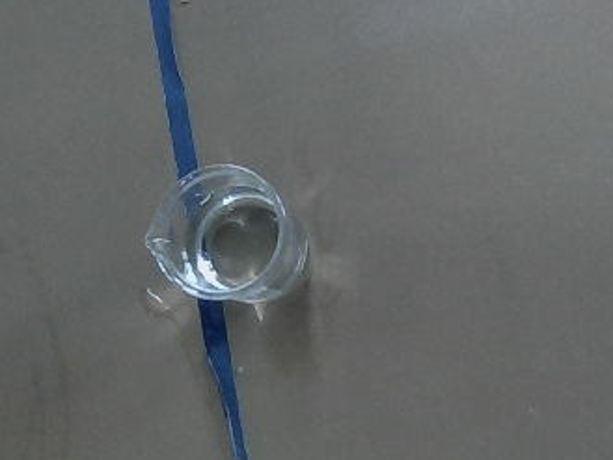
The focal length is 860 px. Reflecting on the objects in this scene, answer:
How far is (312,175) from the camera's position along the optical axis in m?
0.373

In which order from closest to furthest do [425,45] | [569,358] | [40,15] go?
1. [569,358]
2. [425,45]
3. [40,15]

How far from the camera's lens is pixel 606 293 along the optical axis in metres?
0.346

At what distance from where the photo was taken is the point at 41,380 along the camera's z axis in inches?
15.08

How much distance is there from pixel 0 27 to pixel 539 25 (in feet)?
0.811

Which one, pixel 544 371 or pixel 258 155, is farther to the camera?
pixel 258 155

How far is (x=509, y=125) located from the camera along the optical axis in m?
0.360

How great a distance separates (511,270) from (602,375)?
5.5 centimetres

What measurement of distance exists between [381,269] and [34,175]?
0.533ft

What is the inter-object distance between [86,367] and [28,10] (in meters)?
0.168

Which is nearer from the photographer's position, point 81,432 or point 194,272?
point 194,272

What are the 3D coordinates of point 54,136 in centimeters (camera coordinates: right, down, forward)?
(-11.4, -4.2, 39.6)

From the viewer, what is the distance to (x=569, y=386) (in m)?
0.344

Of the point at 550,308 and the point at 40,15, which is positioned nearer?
the point at 550,308

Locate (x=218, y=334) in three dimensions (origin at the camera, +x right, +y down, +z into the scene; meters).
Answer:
(-0.037, 0.044, 0.372)

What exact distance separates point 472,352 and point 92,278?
167 millimetres

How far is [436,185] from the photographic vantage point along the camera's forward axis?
36.3 centimetres

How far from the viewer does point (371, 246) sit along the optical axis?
0.365 meters

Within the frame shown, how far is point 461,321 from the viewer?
1.163 ft

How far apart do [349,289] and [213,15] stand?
5.47 inches

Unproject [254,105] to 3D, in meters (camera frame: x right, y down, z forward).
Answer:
(-0.023, -0.055, 0.381)

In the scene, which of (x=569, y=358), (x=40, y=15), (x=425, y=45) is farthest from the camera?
(x=40, y=15)

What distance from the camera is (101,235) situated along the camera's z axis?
386 mm
